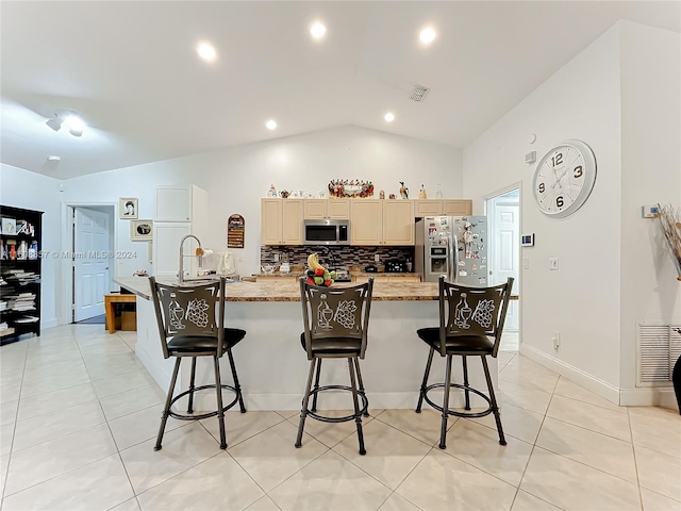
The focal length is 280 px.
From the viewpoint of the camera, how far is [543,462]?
1.54 m

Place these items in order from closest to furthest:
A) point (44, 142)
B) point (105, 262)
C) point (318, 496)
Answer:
point (318, 496) → point (44, 142) → point (105, 262)

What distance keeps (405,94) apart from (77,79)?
3317mm

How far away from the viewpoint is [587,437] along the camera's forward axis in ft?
5.79

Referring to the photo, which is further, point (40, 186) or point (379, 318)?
point (40, 186)

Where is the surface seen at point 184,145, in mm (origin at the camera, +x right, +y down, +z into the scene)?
(-2351, -1661, 4273)

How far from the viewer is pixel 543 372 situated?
2.75 meters

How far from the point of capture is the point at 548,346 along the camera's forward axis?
112 inches

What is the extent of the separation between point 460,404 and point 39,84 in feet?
14.4

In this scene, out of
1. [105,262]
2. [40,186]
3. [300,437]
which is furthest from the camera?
[105,262]

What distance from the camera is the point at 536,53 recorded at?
255 centimetres

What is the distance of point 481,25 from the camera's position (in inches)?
90.7

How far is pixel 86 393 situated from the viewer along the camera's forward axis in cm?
234

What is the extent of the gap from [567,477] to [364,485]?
1.04 meters

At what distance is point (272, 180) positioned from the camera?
4750 millimetres

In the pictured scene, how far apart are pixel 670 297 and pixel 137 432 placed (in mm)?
3938

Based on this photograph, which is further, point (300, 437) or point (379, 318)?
point (379, 318)

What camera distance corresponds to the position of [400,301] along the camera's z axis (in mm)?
2055

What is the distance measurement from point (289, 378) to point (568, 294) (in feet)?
8.51

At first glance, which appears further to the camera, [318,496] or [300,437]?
[300,437]

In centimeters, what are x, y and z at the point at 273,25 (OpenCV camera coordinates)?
(-55, -189, 233)

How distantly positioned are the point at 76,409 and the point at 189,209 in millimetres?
2793

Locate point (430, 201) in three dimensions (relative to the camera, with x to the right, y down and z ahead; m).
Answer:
(1.42, -0.85, 4.48)
